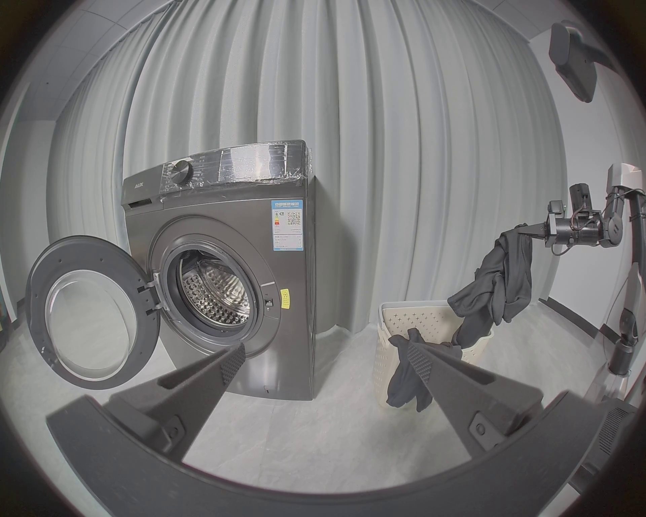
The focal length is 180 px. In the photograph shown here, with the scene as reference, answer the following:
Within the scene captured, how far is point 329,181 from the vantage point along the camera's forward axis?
743mm

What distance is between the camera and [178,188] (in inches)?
13.03

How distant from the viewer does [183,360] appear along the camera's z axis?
1.691 feet

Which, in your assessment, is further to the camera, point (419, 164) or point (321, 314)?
point (321, 314)

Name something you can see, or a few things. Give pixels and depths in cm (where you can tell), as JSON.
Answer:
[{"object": "basket", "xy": [403, 314], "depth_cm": 65.6}, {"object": "drum", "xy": [212, 289], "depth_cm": 63.0}, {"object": "door", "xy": [86, 316]}, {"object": "clothes", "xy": [500, 283]}]

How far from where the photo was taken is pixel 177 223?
372mm

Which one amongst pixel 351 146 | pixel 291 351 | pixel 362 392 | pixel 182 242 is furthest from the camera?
pixel 351 146

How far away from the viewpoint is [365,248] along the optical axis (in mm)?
804

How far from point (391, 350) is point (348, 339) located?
52.5 cm

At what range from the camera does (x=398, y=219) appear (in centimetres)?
79.9

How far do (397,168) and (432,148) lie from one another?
0.205 m

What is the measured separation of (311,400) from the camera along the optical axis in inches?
22.07

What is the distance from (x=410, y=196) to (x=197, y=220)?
0.826m

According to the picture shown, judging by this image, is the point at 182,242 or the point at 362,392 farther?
the point at 362,392

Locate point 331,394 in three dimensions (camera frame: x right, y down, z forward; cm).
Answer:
(3.6, 55.5, 59.7)

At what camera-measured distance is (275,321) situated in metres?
0.445

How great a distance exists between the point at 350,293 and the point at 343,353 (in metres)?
0.320

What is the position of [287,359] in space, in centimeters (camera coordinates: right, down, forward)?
(-10.6, 30.8, 48.2)
